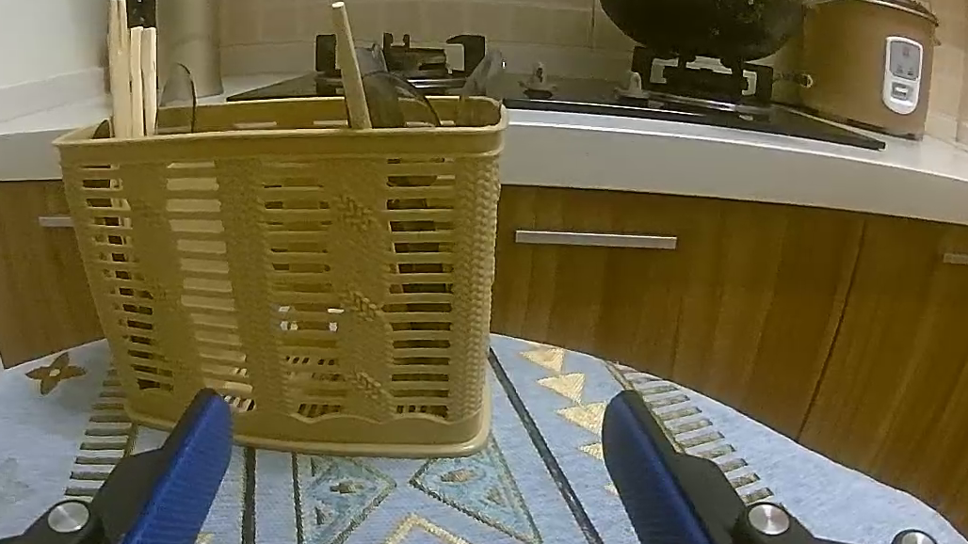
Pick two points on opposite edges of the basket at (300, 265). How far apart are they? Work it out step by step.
Physical size ≈ 16.3 cm
Opposite edges: (280, 100), (280, 448)
Size in the image = 448 - 100 = 348 px
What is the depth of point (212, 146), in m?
0.197
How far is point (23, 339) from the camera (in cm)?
58.6
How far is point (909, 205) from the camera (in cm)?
42.7
